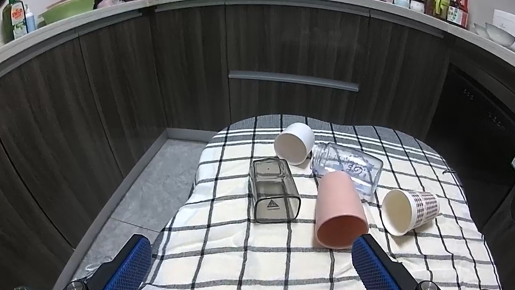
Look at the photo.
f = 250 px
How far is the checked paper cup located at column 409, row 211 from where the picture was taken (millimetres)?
Approximately 302 millimetres
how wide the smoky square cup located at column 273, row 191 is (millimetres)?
Approximately 76 millimetres
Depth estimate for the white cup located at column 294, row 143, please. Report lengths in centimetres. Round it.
Approximately 44 centimetres
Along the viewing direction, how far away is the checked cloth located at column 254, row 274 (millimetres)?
Approximately 299 millimetres
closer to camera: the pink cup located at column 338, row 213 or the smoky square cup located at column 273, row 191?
The pink cup
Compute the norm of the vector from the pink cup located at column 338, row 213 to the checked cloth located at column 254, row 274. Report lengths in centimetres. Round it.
Approximately 13 centimetres
